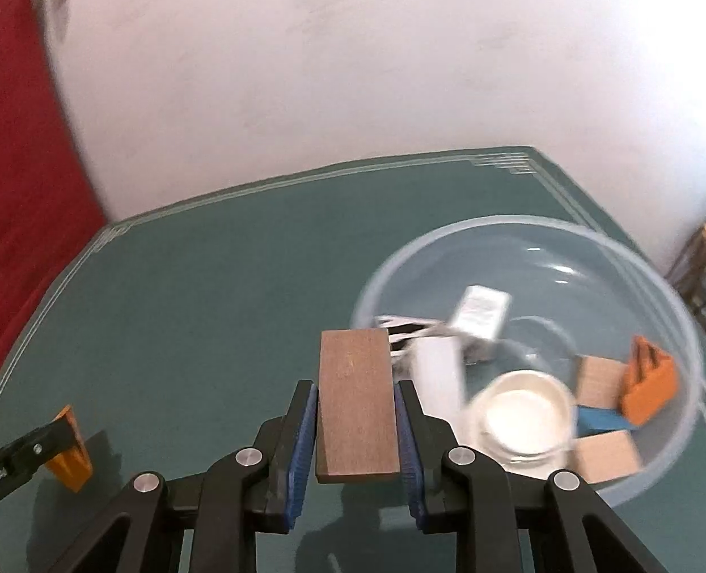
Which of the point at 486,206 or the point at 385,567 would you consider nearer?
the point at 385,567

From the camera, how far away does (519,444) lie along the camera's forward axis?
139 millimetres

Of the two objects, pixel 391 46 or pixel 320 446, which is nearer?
pixel 320 446

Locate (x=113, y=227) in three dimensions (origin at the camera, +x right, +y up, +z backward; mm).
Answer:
(-438, 112, -525)

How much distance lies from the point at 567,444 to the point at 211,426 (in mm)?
208

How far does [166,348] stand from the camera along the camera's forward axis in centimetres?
26.7

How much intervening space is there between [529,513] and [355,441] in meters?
0.058

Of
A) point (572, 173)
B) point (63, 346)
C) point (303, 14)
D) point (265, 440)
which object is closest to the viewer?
point (265, 440)

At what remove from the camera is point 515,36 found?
360mm

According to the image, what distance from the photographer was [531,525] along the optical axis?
2.37 inches

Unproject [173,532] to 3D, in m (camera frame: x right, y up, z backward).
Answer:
(-0.043, -0.057, -0.059)

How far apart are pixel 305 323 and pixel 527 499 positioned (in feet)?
0.702

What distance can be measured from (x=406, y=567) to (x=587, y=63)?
62.0 cm

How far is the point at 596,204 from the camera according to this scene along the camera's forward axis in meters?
0.318

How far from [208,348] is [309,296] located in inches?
3.66

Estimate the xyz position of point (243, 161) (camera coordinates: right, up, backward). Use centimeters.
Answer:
(-17.8, 20.4, -52.4)

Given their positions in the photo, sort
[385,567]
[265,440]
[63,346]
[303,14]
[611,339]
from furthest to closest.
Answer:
1. [303,14]
2. [63,346]
3. [611,339]
4. [385,567]
5. [265,440]

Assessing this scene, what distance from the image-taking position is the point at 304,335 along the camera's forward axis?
252 mm

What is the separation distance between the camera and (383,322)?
8.32 inches

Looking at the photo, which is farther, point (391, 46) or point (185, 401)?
point (391, 46)

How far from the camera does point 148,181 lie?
55.0 cm

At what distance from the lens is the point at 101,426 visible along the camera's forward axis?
210 mm

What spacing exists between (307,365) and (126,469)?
155mm
